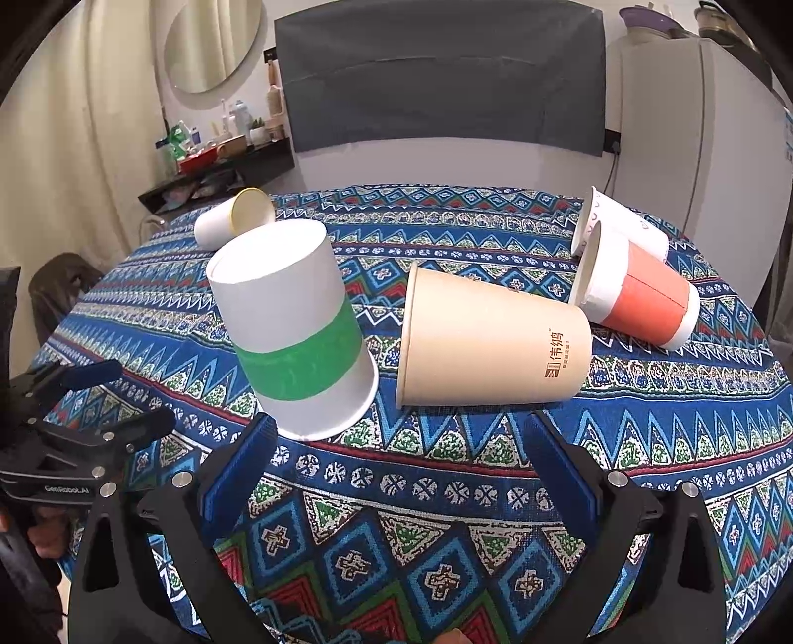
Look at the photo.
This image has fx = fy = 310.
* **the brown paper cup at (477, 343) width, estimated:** 5.3 cm.
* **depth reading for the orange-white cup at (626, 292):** 14.6 cm.
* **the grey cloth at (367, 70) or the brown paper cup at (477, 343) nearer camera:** The brown paper cup.
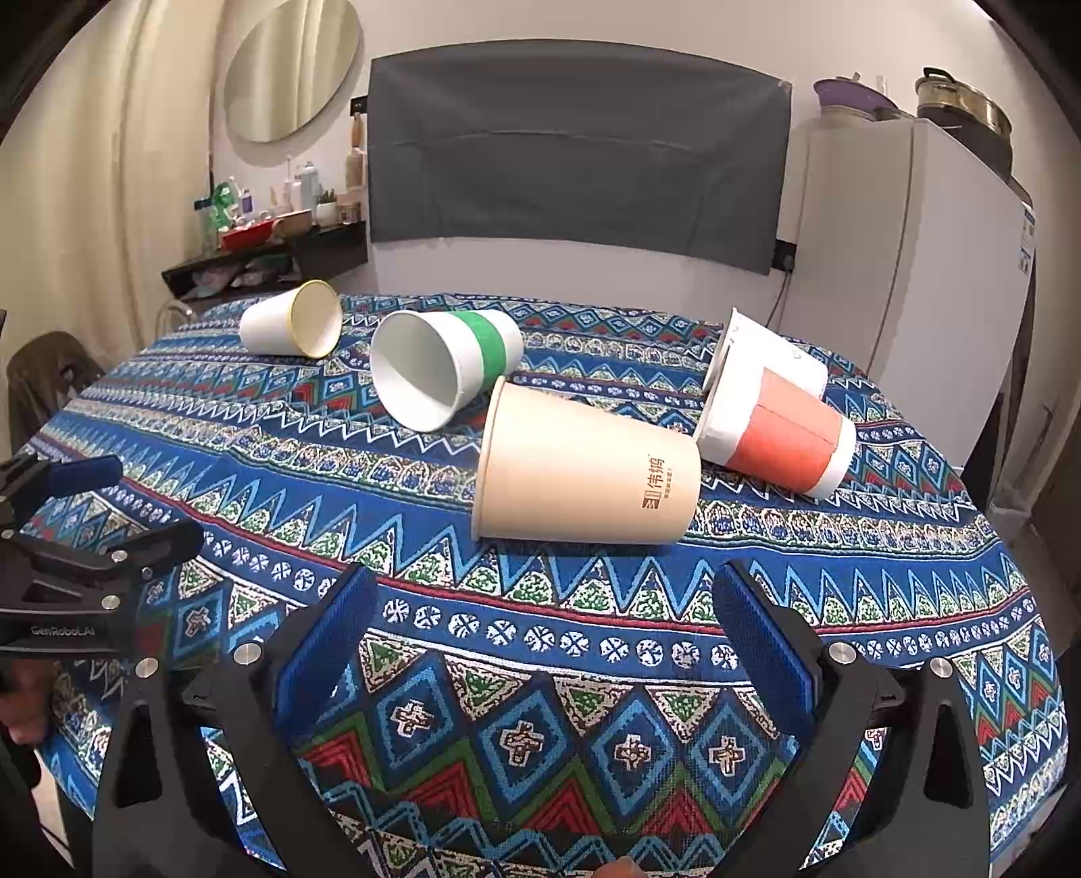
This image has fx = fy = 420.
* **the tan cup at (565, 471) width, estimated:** 5.3 cm.
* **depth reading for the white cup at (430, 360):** 26.5 cm.
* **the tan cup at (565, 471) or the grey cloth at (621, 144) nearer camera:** The tan cup.
